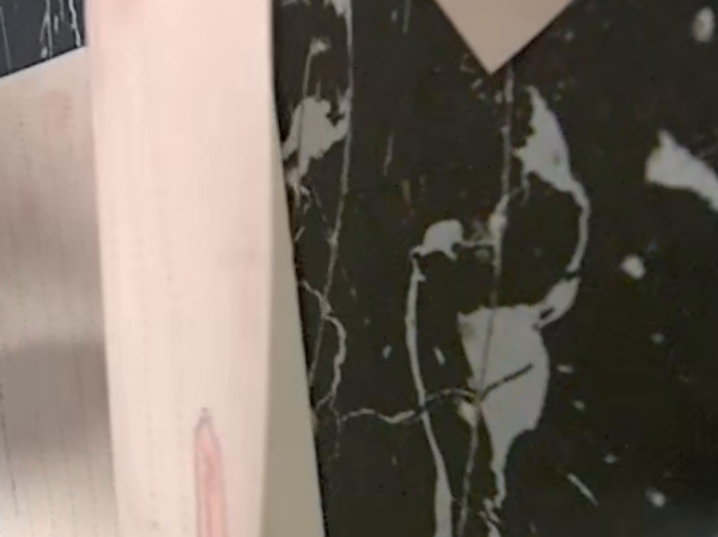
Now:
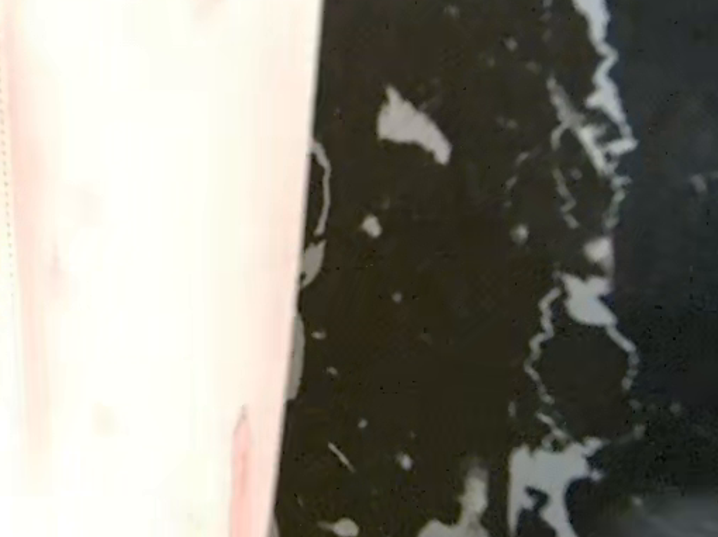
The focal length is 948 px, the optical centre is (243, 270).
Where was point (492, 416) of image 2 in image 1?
out of view
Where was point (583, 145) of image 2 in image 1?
out of view
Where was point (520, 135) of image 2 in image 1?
out of view
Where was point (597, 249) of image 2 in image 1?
out of view
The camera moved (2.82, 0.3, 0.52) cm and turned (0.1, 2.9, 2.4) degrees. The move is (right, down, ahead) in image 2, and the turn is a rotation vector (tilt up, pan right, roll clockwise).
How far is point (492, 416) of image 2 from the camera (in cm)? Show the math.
Same point in image 1: out of view, so can't triangulate
Depth by eye ≈ 11.3 cm
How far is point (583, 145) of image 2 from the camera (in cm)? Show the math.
Same point in image 1: out of view, so can't triangulate
Depth by eye ≈ 10.2 cm
